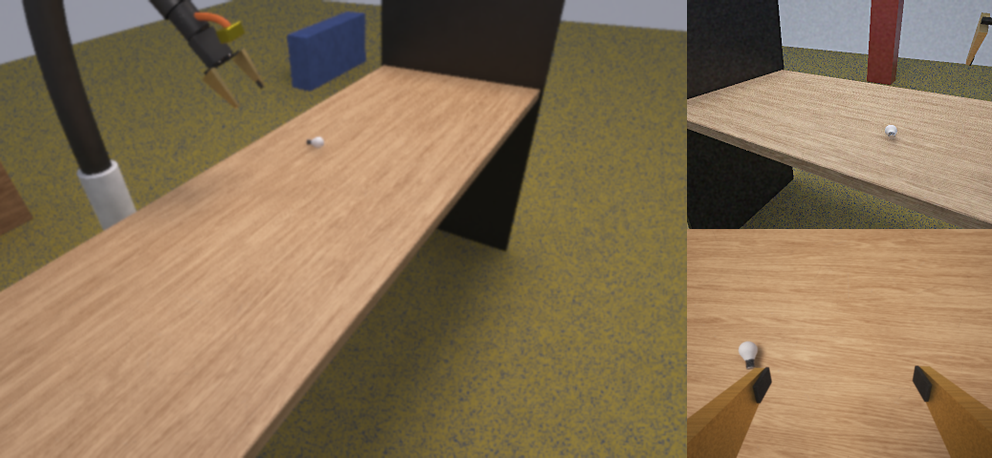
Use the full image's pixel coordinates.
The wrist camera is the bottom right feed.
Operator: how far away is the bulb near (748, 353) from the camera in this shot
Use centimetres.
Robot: 30 cm
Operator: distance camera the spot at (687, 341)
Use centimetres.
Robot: 34 cm
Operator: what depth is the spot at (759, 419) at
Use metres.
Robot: 0.30 m
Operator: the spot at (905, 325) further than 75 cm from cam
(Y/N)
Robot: N
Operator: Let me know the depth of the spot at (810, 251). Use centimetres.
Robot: 36 cm
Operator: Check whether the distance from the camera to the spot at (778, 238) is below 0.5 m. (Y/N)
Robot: Y
